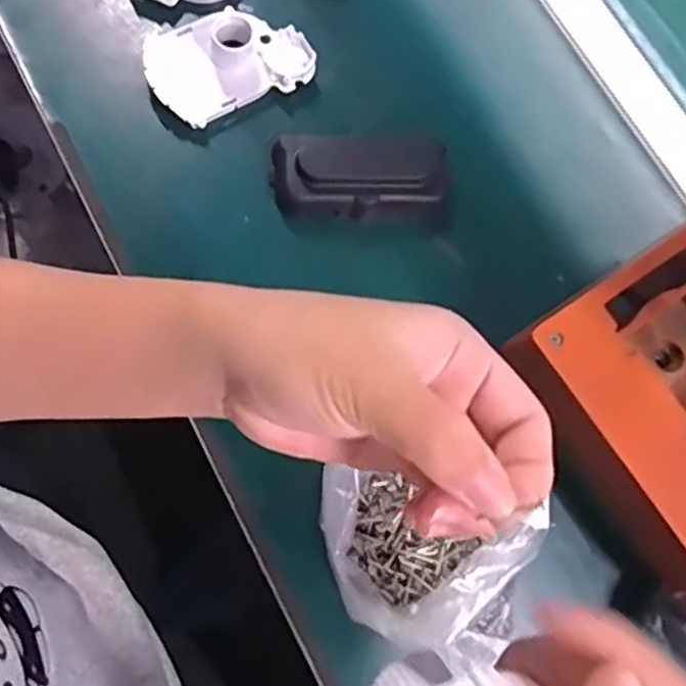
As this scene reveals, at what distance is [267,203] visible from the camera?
16.53 inches

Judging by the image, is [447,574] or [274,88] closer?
[447,574]

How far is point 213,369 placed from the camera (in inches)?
9.17

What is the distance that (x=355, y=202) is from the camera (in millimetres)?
414

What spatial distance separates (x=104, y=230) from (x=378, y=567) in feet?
0.79

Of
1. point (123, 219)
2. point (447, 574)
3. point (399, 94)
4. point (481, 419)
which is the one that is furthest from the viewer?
point (399, 94)

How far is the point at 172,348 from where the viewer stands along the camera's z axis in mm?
238

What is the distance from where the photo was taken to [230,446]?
0.38m

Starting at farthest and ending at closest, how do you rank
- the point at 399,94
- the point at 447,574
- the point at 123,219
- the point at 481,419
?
the point at 399,94 > the point at 123,219 > the point at 447,574 > the point at 481,419

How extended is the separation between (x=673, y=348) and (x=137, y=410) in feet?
0.99

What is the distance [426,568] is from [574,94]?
0.34 m

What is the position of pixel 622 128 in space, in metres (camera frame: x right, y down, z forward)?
(0.193, -0.151, 0.494)

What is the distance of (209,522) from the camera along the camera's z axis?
56.1 centimetres

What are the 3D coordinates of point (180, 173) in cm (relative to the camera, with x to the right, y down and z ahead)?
(-10.1, -10.5, 41.5)

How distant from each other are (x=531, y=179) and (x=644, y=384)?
0.547ft

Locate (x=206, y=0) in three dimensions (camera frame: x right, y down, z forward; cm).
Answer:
(-8.9, -22.6, 43.2)

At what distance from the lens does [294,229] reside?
417mm

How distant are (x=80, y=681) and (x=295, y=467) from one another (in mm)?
144

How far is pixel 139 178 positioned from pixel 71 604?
241 millimetres

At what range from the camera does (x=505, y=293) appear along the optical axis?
1.413ft

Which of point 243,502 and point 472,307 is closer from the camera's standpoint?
point 243,502

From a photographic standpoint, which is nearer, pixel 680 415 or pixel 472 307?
pixel 680 415

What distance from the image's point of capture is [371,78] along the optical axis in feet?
1.52
